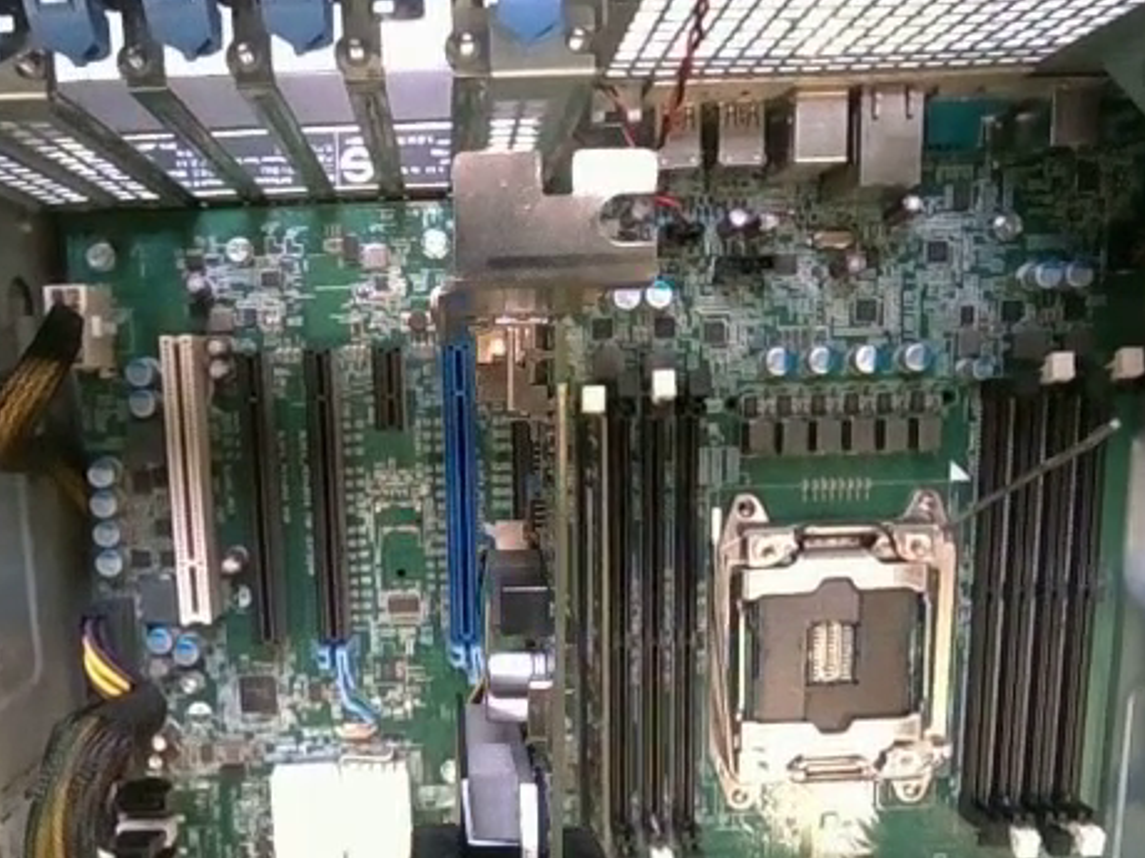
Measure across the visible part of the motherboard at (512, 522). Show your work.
Physical size: about 31.8 cm
Edge pixels: (91, 492), (1116, 565)
Size in pixels = sqrt((1116 - 91)^2 + (565 - 492)^2) = 1028 px
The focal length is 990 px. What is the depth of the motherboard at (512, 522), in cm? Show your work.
Depth = focal length * physical size / size in pixels = 990 * 31.8 / 1028 = 30.6 cm
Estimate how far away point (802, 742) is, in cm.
31.2
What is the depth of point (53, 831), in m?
0.232
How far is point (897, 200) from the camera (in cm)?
28.1
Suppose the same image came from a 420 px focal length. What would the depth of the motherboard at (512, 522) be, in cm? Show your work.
Depth = focal length * physical size / size in pixels = 420 * 31.8 / 1028 = 13.0 cm
